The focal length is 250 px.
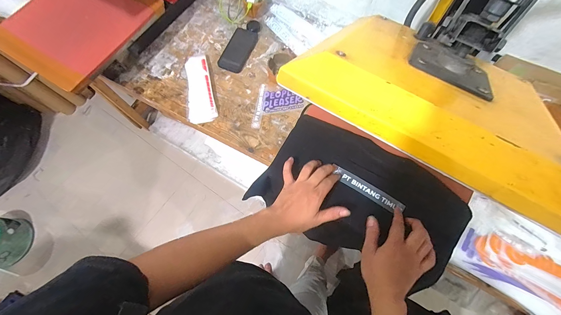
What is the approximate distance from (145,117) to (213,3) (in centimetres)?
92.0

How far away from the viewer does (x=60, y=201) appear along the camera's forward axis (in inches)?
58.52

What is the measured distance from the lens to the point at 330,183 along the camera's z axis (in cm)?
48.7

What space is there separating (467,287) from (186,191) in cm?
145.4

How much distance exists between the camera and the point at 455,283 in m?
1.14

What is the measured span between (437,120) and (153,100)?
77.4 cm

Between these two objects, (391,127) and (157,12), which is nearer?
(391,127)

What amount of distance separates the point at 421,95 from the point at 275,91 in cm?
53.3

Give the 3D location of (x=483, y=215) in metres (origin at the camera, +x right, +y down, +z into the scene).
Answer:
(0.494, 0.141, 0.609)

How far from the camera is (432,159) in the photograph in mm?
281

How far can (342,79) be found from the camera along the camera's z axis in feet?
0.96

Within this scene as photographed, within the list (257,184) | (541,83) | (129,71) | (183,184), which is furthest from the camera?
(183,184)

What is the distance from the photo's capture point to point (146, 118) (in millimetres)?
1569

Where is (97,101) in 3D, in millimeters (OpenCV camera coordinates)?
(-1199, -367, 1636)

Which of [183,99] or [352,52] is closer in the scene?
[352,52]

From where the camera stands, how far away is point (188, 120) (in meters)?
0.75

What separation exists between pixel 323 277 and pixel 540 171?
95.0 cm

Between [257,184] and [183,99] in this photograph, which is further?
[183,99]

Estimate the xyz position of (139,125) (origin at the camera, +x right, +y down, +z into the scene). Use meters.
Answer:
(-0.893, -0.201, 1.584)

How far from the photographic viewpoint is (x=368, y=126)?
0.29 metres

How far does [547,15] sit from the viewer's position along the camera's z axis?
54.3 cm

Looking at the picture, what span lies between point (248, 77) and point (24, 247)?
1437 millimetres

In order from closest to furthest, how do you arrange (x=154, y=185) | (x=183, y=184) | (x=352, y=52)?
(x=352, y=52)
(x=183, y=184)
(x=154, y=185)
